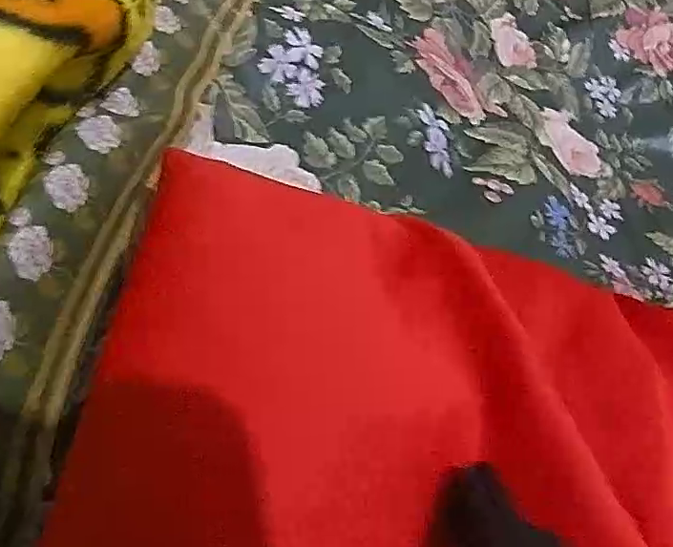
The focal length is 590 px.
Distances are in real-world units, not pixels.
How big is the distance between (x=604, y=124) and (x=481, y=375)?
0.231 meters

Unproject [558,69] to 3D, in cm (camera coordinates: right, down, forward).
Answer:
(12.1, -11.4, 29.2)

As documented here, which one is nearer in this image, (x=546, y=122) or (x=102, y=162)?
(x=102, y=162)

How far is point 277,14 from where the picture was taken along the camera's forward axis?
192mm

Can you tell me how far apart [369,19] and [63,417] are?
0.682 feet

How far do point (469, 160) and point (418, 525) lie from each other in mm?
156

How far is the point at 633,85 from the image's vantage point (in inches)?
11.55

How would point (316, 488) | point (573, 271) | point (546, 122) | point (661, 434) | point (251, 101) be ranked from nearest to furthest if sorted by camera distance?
point (316, 488) < point (661, 434) < point (251, 101) < point (573, 271) < point (546, 122)

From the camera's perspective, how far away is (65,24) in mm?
101

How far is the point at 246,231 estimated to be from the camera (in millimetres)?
113

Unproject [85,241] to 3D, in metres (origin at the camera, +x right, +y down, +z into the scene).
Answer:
(-0.055, -0.008, 0.120)

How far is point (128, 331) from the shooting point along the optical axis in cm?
9.5

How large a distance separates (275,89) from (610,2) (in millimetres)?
255

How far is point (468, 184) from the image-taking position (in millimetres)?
207

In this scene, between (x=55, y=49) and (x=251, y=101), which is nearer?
(x=55, y=49)

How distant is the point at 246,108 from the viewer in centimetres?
17.3

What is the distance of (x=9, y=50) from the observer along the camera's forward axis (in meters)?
0.089

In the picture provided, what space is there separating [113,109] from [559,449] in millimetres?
127

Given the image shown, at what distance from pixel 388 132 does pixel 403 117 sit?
13 mm

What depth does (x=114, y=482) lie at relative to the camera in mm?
80

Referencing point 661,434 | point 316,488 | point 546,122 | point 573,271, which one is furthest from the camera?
point 546,122

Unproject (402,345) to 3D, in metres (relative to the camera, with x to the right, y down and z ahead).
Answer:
(0.012, 0.013, 0.109)

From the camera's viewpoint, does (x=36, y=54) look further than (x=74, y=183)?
No
